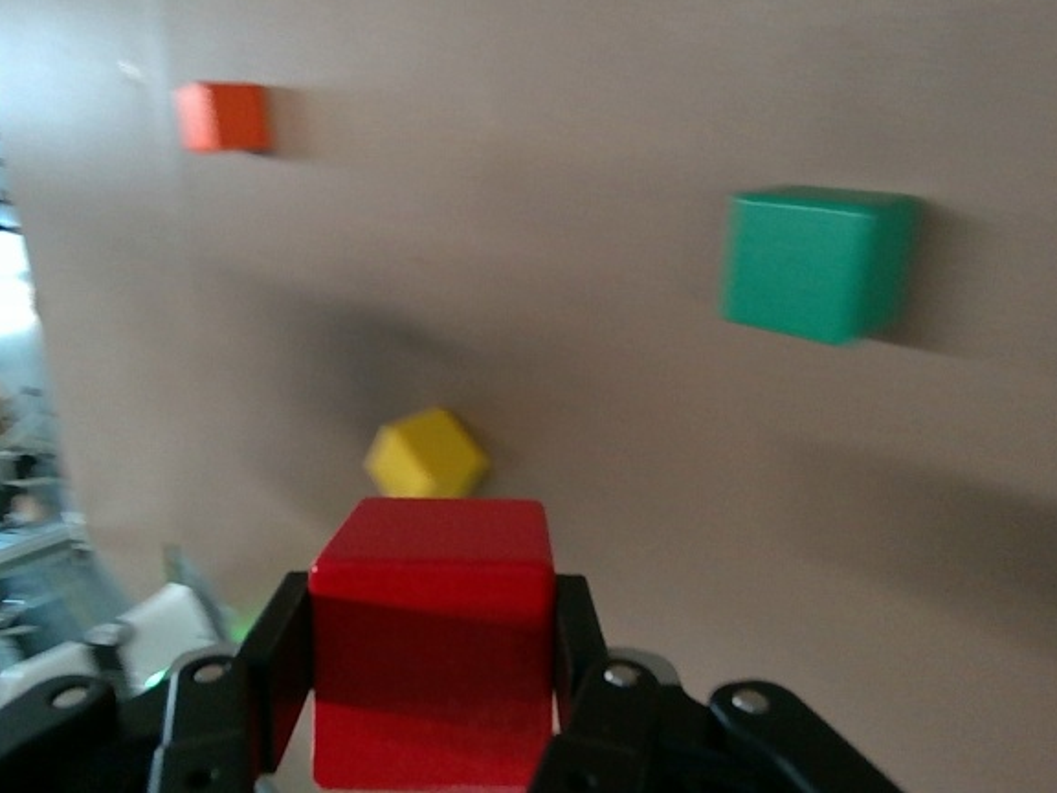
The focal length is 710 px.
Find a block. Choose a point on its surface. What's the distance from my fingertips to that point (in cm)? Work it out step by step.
Where the fingertips would meet: pixel (440, 614), depth: about 16.4 cm
Block: pixel (819, 256), depth: about 24.3 cm
Forward = object depth - fingertip depth = 24.3 - 16.4 = 7.9 cm
Right of the fingertips: about 12.5 cm
Down from the fingertips: about -9.4 cm
Distance = sqrt(forward^2 + right^2 + down^2) = sqrt(7.9^2 + 12.5^2 + (-9.4)^2) = 17.5 cm
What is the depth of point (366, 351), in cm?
55.1
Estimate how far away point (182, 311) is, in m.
0.80
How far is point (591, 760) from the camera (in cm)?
8.9
